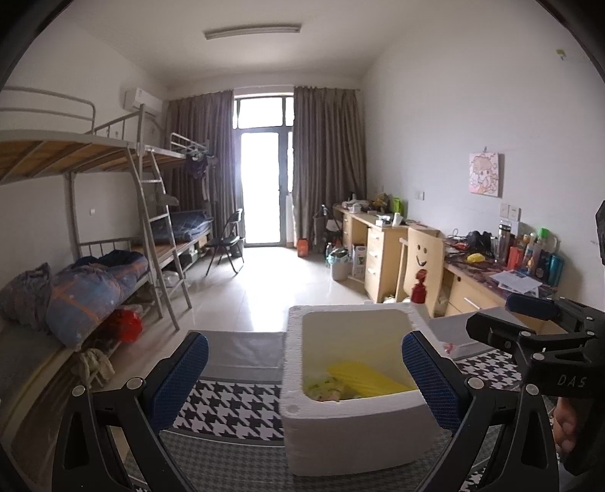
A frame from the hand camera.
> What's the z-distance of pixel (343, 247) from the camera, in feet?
That's 9.2 ft.
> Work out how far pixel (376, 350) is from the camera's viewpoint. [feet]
I'd say 1.0 ft.
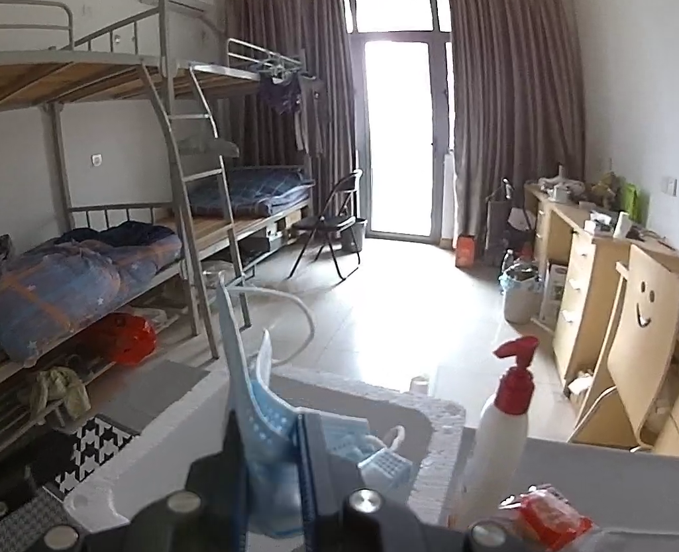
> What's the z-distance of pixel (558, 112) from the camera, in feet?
That's 9.6 ft.
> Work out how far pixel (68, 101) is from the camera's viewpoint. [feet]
I'd say 6.6 ft.
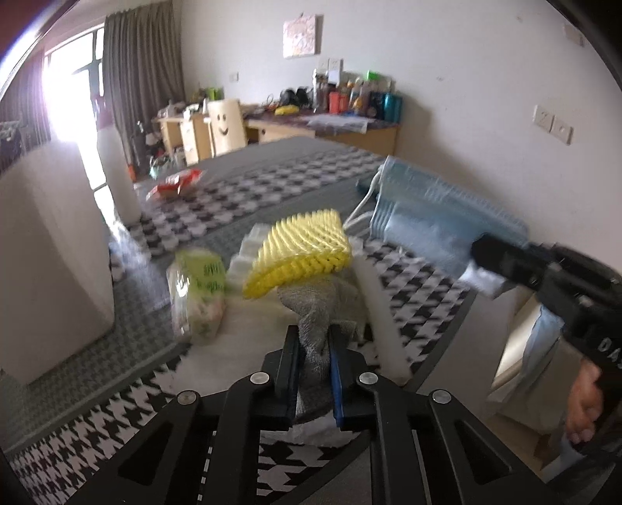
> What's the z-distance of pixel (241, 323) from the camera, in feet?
That's 0.5 ft.
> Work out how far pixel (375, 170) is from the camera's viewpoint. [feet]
I'd say 1.3 ft.
